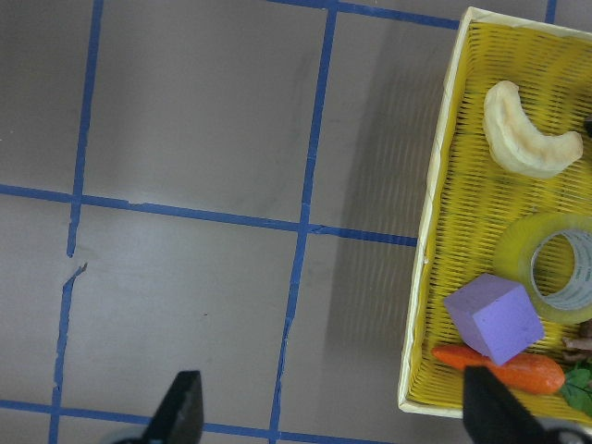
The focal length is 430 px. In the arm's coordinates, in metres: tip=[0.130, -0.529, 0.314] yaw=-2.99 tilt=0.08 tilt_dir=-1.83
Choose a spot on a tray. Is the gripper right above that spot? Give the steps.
Tray: at (426, 259)
Where the gripper would land: (301, 269)
Gap right in the picture ≈ 0.120 m
Gap up in the picture ≈ 0.016 m
Picture right, in the arm's axes = (cos(yaw), sin(yaw)) = (cos(-2.99), sin(-2.99)) = (-0.989, -0.151)
Picture up, in the arm's axes = (-sin(yaw), cos(yaw)) = (0.151, -0.989)
Move = gap right · picture right + gap up · picture up = 0.120 · (-0.989, -0.151) + 0.016 · (0.151, -0.989) = (-0.116, -0.034) m
Goal = tip + move = (0.130, -0.529) + (-0.116, -0.034) = (0.014, -0.563) m
Distance to move = √((-0.116)² + (-0.034)²) = 0.121 m
Lined up (within 0.02 m)? 0.121 ≥ 0.02, so no
